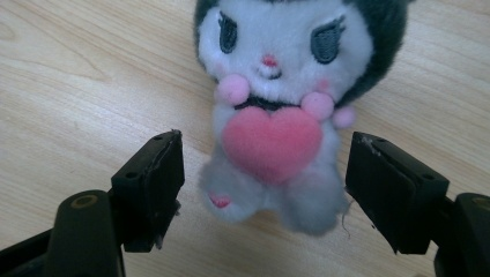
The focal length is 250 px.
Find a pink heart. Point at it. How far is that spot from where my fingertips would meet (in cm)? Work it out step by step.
Where the fingertips would meet: at (264, 153), depth ~ 11.2 cm
Pink heart: at (272, 135), depth ~ 7.5 cm
Forward = object depth - fingertip depth = 7.5 - 11.2 = -3.7 cm
Right of the fingertips ~ -0.1 cm
Down from the fingertips ~ -0.7 cm
Total distance = sqrt(forward**2 + right**2 + down**2) = sqrt((-3.7)**2 + (-0.1)**2 + (-0.7)**2) = 3.8 cm
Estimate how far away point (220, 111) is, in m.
0.086
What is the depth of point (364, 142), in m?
0.087
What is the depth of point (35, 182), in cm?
13.4
